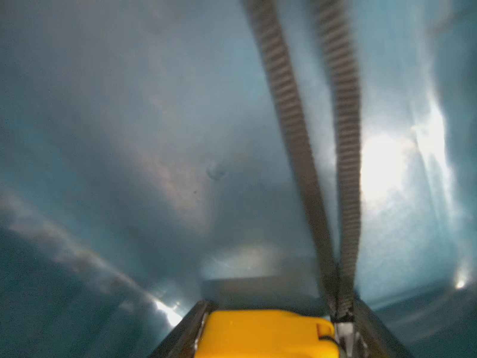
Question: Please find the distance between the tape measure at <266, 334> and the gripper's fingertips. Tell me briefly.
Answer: The tape measure at <266, 334> lies roughly 0.7in from the fingertips.

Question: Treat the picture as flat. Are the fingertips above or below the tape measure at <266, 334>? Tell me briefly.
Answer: In the picture, the fingertips are above the tape measure at <266, 334>.

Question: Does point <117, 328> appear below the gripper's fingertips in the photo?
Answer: Yes.

